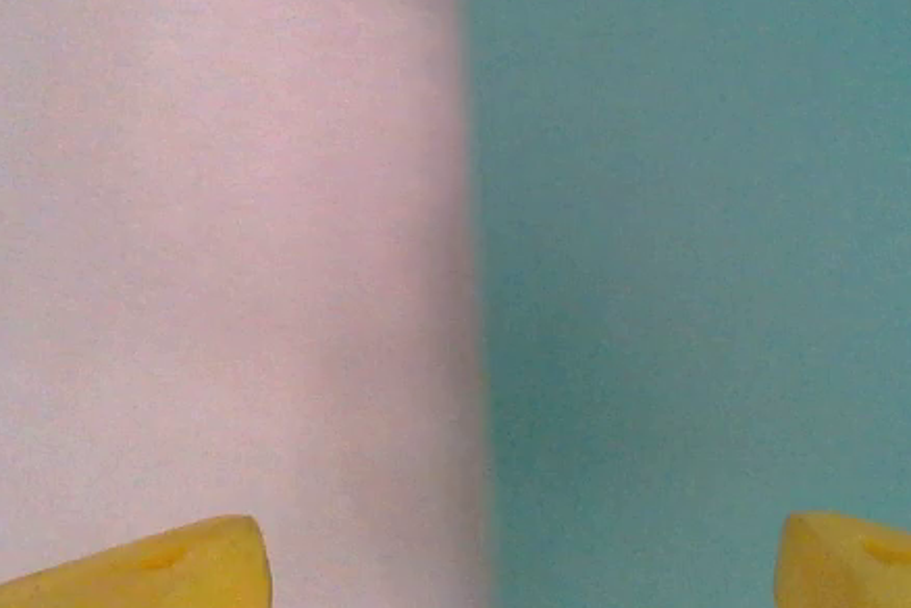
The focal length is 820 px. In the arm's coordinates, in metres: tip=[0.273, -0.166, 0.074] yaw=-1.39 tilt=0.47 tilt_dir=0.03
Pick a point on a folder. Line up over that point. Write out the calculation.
Folder: pixel (820, 169)
Where the gripper would land: (498, 445)
Offset right in the image ~ 0.060 m
Offset up in the image ~ 0.050 m
Image right, in the arm's axes = (cos(yaw), sin(yaw)) = (cos(-1.39), sin(-1.39)) = (0.180, -0.984)
Image up, in the arm's axes = (-sin(yaw), cos(yaw)) = (0.984, 0.180)
Move = offset right * image right + offset up * image up = 0.060 * (0.180, -0.984) + 0.050 * (0.984, 0.180) = (0.060, -0.050) m
Goal = tip + move = (0.273, -0.166) + (0.060, -0.050) = (0.333, -0.216) m
Distance to move = sqrt(0.060**2 + (-0.050)**2) = 0.078 m
Lined up before moving (within 0.02 m)? 0.078 >= 0.02, so no
